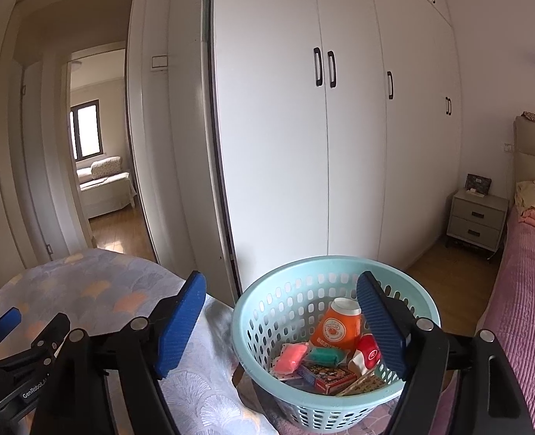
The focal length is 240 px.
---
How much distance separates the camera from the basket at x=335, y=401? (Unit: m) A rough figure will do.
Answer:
0.16 m
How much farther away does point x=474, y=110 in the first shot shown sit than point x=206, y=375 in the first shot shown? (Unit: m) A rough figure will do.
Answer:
1.07 m
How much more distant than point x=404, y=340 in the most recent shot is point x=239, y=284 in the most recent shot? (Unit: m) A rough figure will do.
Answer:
0.60 m
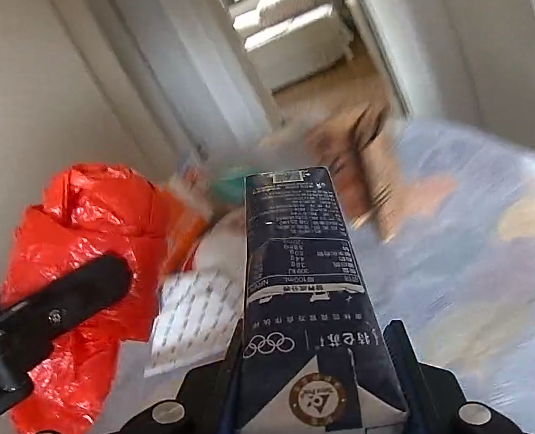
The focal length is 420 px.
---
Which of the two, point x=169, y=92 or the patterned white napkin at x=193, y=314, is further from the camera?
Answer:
Point x=169, y=92
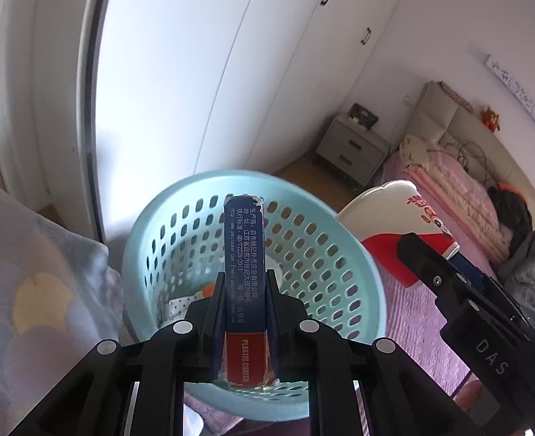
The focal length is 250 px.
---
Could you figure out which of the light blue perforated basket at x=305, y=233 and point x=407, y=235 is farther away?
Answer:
The light blue perforated basket at x=305, y=233
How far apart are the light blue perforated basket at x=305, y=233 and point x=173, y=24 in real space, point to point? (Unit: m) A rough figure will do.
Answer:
0.41 m
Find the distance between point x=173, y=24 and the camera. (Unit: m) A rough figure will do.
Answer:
0.31 m
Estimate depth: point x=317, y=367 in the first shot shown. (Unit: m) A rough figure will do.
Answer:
0.33 m
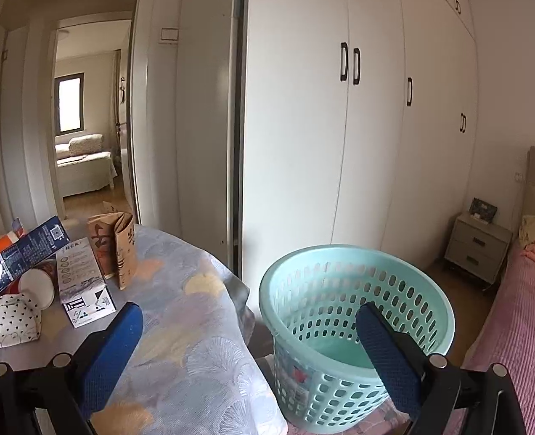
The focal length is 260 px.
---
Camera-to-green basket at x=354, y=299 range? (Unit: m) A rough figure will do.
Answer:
0.44 m
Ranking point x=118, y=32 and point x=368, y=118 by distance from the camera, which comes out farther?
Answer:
Point x=118, y=32
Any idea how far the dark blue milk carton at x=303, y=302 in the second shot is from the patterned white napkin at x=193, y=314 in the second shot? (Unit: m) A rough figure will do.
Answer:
0.21 m
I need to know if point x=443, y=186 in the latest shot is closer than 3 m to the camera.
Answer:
Yep
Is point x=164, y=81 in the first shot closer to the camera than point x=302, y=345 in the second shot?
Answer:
Nope
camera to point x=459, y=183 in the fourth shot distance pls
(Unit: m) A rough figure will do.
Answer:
1.56 m
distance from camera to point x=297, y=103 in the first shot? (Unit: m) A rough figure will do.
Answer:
0.61 m
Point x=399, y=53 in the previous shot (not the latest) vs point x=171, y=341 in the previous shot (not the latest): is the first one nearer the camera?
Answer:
Nope
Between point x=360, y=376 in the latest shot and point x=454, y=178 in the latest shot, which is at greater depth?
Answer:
Point x=454, y=178 in the latest shot
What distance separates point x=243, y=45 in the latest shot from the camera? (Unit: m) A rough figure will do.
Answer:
0.48 m
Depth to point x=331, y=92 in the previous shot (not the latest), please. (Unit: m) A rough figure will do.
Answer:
1.44 m
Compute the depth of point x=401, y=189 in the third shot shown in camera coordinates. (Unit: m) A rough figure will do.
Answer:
0.16 m
